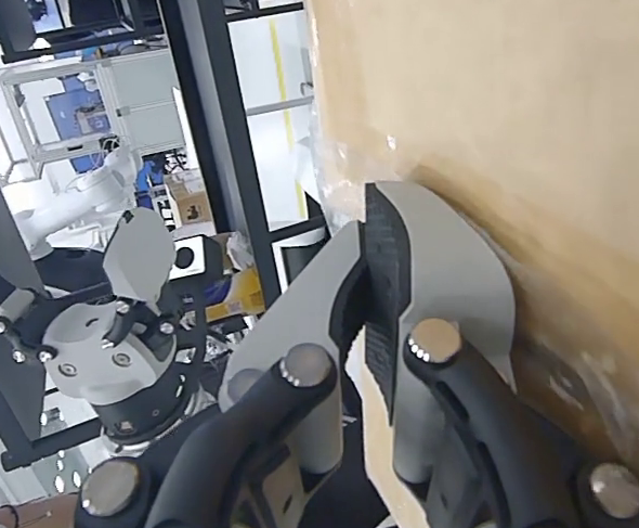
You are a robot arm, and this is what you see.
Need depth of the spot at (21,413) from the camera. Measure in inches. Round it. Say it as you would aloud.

Twenty-seven inches.

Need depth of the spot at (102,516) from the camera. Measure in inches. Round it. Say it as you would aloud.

Three inches.

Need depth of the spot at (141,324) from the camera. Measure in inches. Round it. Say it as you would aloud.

Fourteen inches.

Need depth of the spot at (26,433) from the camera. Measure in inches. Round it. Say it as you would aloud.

Twenty-seven inches.

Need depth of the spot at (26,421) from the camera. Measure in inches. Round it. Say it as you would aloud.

Twenty-seven inches.

